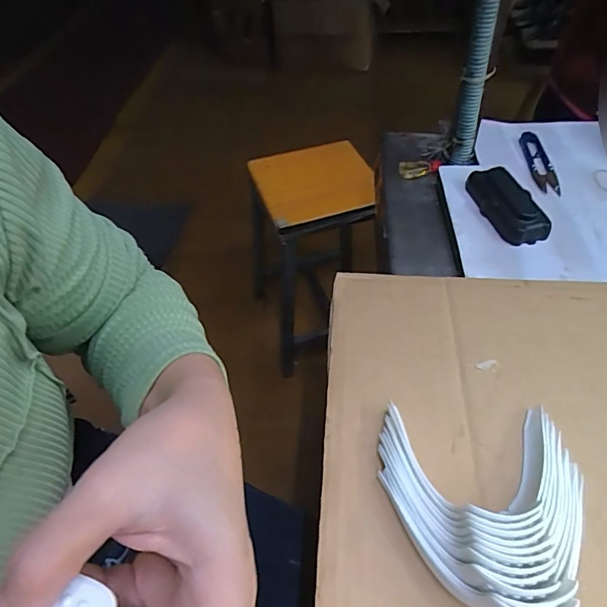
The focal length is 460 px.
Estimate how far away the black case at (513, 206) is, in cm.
50.4
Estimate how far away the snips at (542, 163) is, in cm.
56.3
